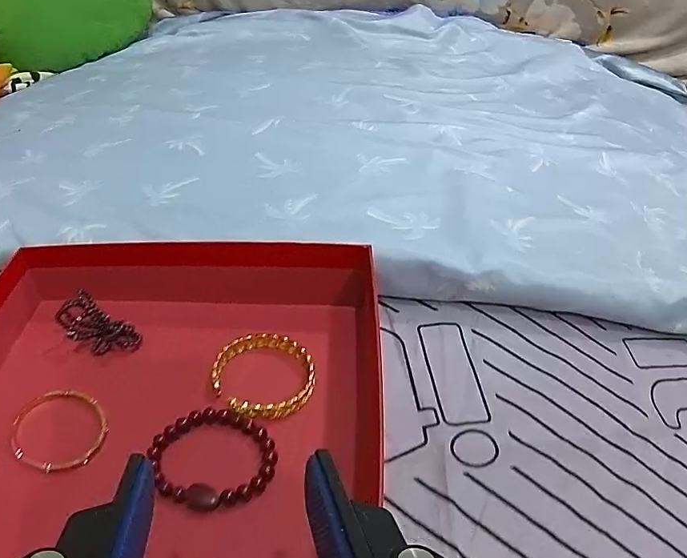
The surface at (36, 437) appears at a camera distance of 0.227 metres.
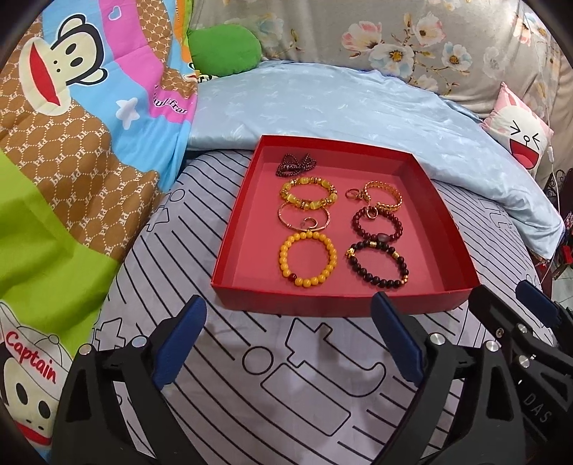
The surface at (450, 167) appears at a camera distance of 0.311 metres.
